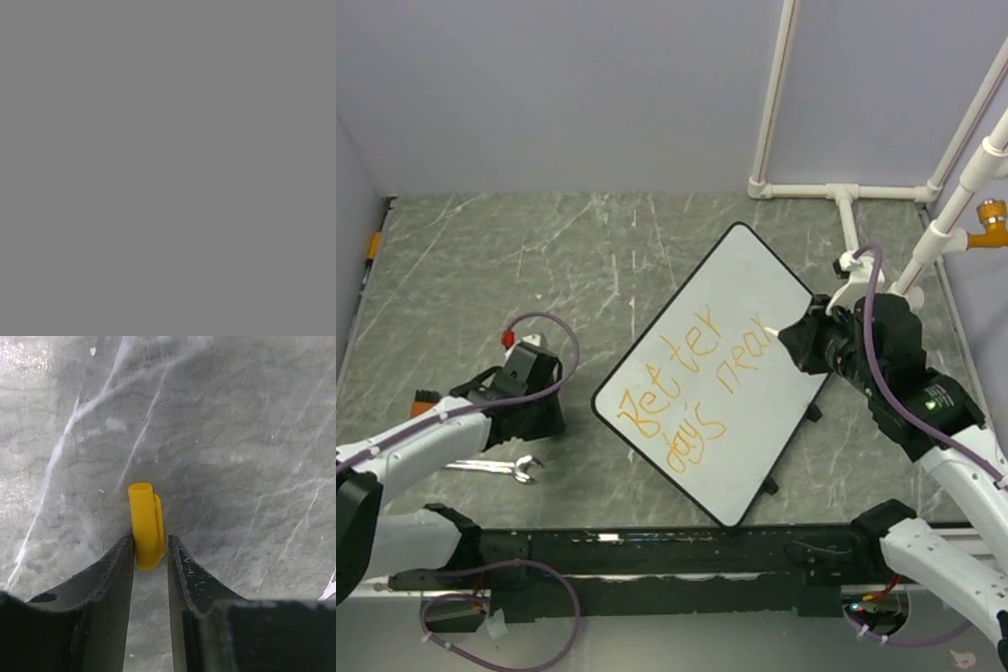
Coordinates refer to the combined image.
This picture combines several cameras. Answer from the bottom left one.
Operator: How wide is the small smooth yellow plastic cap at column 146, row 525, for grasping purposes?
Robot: It's about 0.6 in across.
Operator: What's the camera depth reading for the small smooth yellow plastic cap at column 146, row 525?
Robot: About 5.6 in.
